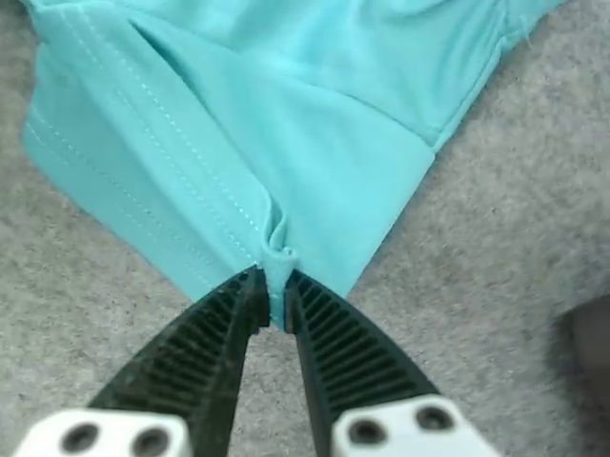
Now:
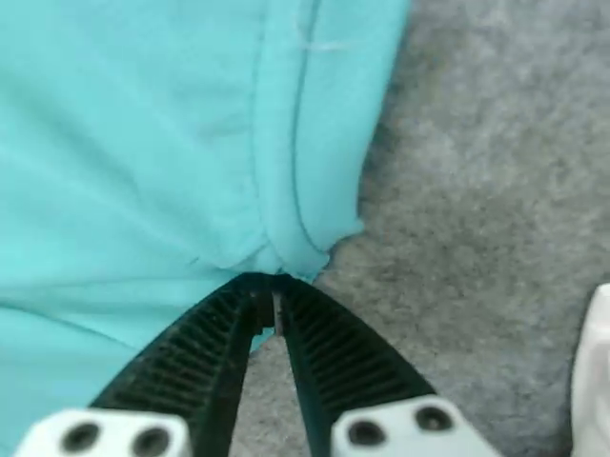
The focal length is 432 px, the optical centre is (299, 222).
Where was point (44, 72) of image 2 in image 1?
out of view
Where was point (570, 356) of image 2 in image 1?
out of view
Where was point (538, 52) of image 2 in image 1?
out of view
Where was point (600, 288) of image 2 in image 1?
out of view
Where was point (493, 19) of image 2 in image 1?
out of view
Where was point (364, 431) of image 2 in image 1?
on the gripper
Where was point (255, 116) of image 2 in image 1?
out of view
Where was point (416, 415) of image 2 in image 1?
on the gripper
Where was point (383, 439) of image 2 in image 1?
on the gripper
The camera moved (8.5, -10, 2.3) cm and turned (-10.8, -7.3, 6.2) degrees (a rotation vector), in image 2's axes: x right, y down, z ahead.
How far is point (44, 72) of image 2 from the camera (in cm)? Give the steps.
Match in image 1: out of view, so can't triangulate
Depth by eye ≈ 9.5 cm
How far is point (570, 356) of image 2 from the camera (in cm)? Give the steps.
Match in image 1: out of view, so can't triangulate
Depth by eye ≈ 12.5 cm
